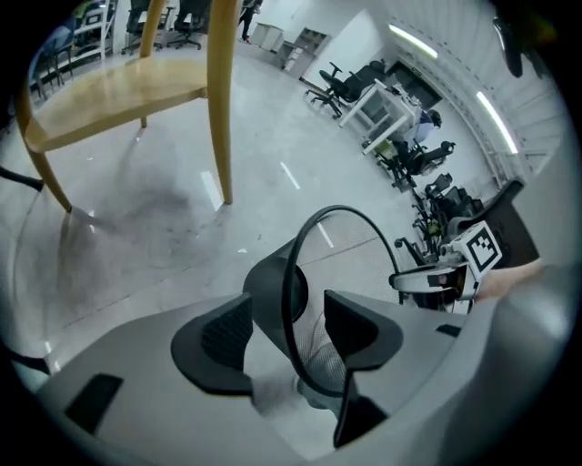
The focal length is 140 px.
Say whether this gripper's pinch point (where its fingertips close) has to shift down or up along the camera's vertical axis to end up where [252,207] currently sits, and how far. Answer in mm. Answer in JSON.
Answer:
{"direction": "up", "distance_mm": 122}

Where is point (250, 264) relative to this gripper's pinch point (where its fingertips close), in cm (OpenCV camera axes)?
(-10.8, 3.8, 23.3)

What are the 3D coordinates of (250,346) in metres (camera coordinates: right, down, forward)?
(-0.095, 0.290, 0.272)

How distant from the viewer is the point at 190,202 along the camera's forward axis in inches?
12.53

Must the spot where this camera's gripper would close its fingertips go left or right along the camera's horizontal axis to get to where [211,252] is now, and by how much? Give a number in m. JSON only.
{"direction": "left", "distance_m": 0.196}

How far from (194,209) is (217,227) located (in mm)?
80

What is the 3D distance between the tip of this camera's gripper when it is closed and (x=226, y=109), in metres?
0.268

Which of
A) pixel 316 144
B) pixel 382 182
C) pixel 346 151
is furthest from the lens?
pixel 382 182

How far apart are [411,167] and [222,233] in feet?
7.340

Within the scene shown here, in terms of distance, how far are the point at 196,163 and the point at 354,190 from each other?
0.842m

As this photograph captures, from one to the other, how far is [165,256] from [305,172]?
0.611 m

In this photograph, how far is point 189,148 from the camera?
0.366 meters

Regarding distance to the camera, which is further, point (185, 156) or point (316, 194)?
point (316, 194)

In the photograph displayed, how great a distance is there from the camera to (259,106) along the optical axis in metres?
0.702

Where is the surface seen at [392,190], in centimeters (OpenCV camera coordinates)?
(131.6, -49.2, 147.0)

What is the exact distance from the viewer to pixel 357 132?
1918 mm

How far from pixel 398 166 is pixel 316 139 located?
5.313ft

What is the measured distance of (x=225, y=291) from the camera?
288mm

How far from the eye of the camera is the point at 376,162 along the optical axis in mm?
1585

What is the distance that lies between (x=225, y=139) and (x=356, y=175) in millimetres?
1004

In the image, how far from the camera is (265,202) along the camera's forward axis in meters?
0.442

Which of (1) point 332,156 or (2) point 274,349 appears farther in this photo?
(1) point 332,156

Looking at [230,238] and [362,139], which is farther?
[362,139]

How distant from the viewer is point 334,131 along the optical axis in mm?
1185

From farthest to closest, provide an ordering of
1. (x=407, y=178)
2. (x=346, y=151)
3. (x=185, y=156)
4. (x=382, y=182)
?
(x=407, y=178) > (x=382, y=182) > (x=346, y=151) > (x=185, y=156)

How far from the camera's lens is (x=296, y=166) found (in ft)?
1.973

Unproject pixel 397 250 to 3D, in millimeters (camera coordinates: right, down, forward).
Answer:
(813, 160, 861)
